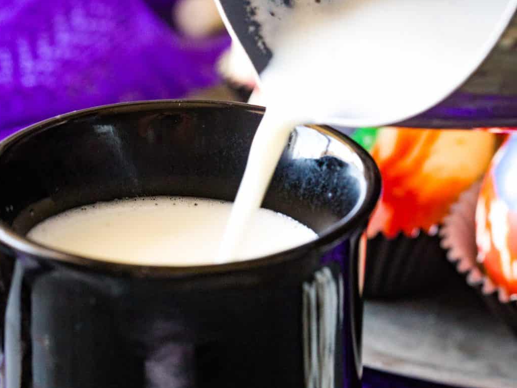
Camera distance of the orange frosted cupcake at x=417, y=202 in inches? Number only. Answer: 22.7
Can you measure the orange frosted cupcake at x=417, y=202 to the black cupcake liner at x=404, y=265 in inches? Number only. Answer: 1.0
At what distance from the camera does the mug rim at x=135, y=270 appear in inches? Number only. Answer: 14.0
